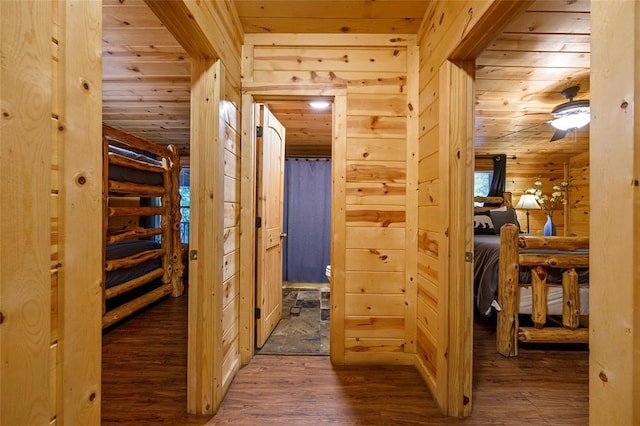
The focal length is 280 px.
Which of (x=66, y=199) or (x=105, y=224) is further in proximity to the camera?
(x=105, y=224)

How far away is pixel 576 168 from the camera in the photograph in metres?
4.97

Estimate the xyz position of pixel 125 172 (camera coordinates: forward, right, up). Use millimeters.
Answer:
(3020, -2092, 436)

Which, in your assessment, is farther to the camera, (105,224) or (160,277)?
(160,277)

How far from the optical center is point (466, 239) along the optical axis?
5.10 feet

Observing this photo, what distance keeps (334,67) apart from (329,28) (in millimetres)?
269

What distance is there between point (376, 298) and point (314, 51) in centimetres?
192

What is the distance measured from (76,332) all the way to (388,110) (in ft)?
6.89

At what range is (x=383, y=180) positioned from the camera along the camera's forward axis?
2115mm

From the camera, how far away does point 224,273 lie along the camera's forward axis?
176cm

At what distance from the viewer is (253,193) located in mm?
2154

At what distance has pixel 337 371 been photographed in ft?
6.61

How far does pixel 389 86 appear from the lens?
2.11 m

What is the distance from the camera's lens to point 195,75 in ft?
5.09

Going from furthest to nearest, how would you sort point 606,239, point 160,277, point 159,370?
point 160,277 > point 159,370 > point 606,239

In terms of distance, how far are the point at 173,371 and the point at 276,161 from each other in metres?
1.92

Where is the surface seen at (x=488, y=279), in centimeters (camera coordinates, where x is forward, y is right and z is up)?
(262, 157, -62)

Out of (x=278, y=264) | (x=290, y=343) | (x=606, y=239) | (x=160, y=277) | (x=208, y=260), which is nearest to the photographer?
(x=606, y=239)

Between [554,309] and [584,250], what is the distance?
583 mm

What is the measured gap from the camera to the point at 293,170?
4.63m

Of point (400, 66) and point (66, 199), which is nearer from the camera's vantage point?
point (66, 199)

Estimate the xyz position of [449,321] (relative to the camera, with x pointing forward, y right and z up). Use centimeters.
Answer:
(158, 73, -61)

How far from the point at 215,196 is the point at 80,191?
2.70 feet
